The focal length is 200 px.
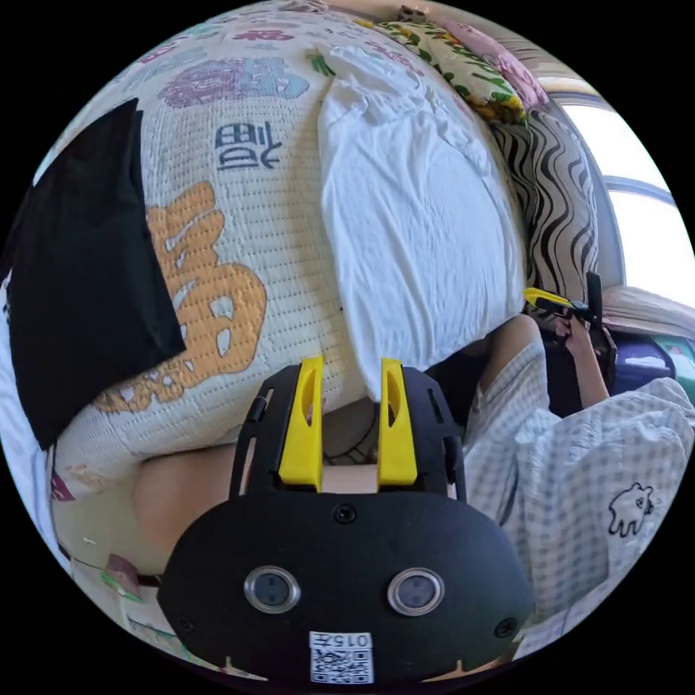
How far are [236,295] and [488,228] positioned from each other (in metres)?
0.546

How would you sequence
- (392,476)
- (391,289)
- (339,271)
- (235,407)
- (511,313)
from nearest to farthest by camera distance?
(392,476), (235,407), (339,271), (391,289), (511,313)

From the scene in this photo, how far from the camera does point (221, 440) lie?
16.9cm

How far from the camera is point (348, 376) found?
0.767ft

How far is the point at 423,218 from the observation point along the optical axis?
26.2 centimetres

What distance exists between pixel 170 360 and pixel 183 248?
99 mm

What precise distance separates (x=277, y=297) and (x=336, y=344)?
0.256ft

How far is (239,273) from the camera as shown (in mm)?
159

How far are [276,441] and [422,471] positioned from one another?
5.4 centimetres

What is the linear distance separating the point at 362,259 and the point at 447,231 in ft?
0.661

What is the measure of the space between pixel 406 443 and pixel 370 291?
0.634 ft

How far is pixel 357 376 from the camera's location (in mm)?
241

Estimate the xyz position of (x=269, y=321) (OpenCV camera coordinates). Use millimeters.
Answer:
(-77, -30, 179)

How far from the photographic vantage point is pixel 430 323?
0.298m

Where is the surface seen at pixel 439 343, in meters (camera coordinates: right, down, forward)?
(0.147, -0.019, 0.326)

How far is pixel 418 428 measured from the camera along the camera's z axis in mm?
76

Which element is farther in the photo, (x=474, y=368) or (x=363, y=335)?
(x=474, y=368)

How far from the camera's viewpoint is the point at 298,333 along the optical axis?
0.194 meters

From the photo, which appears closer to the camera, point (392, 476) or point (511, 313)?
point (392, 476)

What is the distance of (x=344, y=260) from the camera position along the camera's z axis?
0.208m

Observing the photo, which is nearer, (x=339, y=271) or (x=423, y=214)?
(x=339, y=271)

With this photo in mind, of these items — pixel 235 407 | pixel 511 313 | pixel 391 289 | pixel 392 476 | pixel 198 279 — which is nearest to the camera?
pixel 392 476

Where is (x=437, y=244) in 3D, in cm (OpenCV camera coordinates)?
(13.7, -17.8, 28.5)
